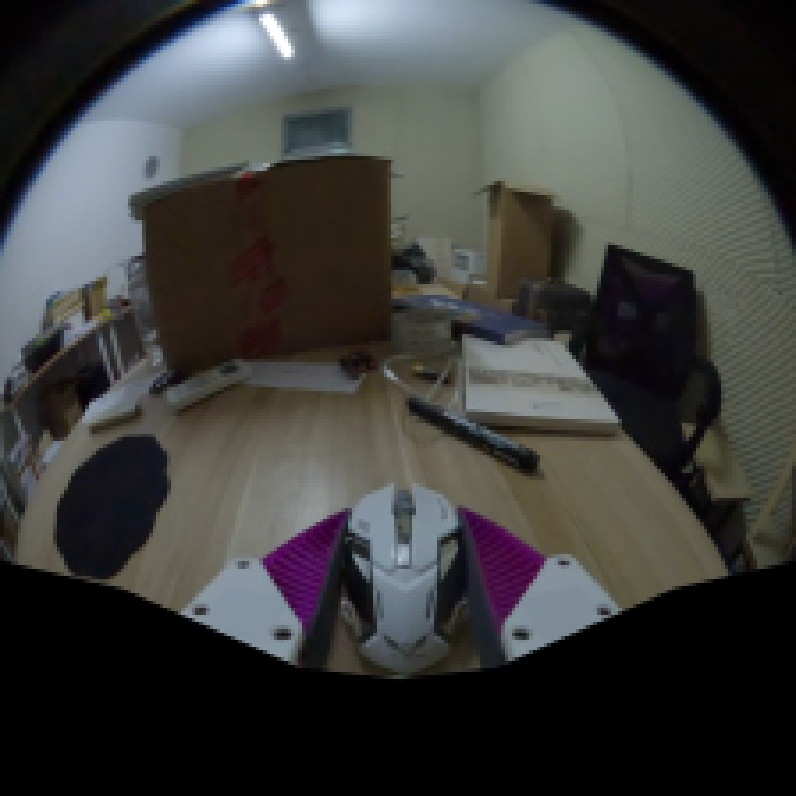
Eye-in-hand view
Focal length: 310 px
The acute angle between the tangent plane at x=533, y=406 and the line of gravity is 89°.
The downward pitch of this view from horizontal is 31°.
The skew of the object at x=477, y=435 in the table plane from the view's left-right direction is 45°.
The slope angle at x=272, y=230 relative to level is 89°.
